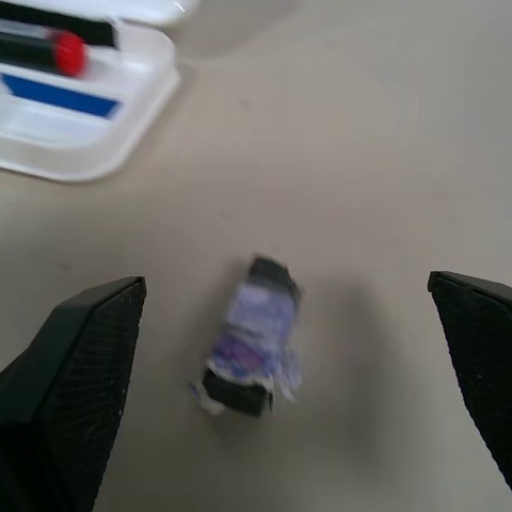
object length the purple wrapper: 41 mm.
